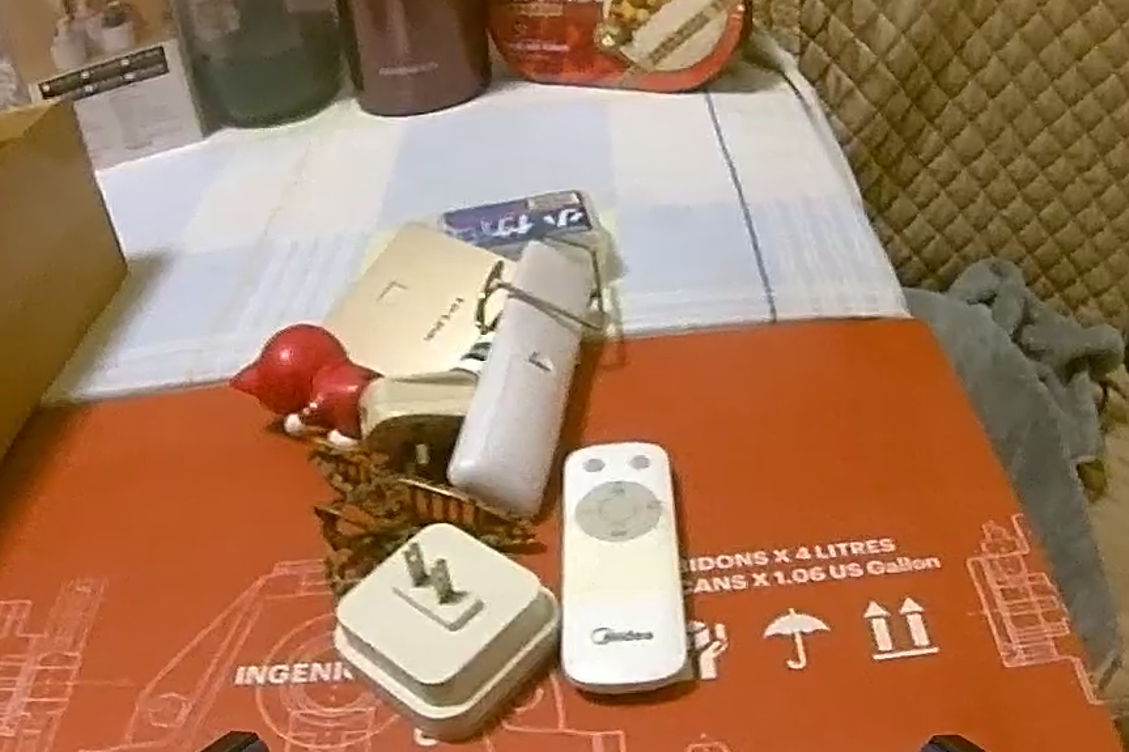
How wide do my fingers need to spread to hold the white Midea remote? Give it in millimeters.
42mm

How far into the scene is the white Midea remote, counting from the camera? Give it in millimeters.
345mm

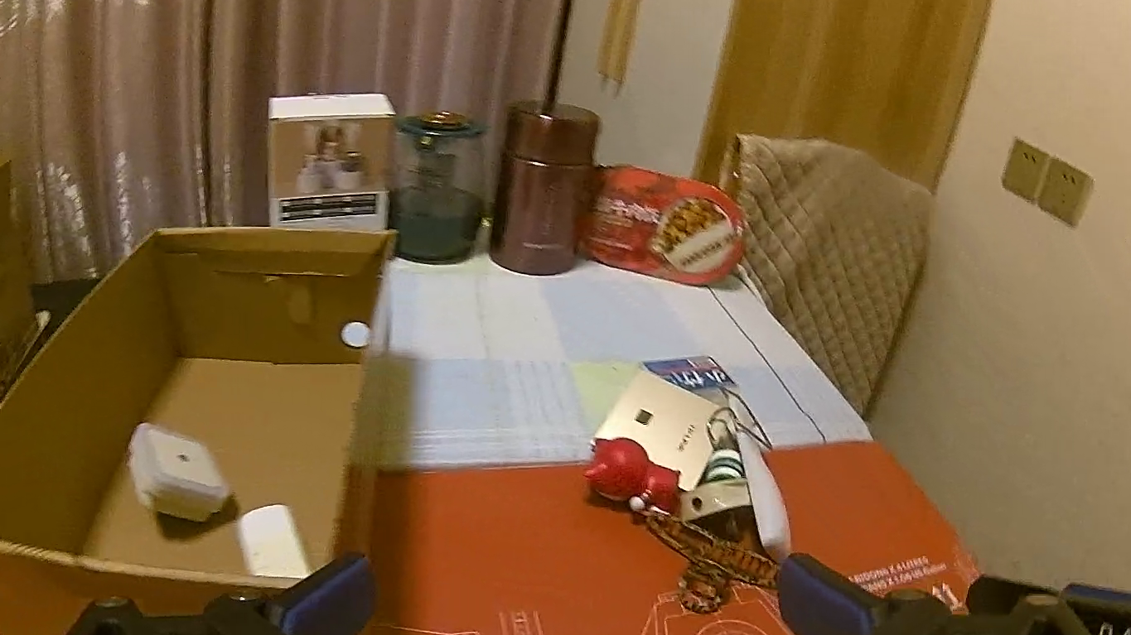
How wide do my fingers need to spread to hold the brown canister? Give it in millimeters.
113mm

How far into the scene is the brown canister, counting from the camera? Give it in millimeters.
662mm

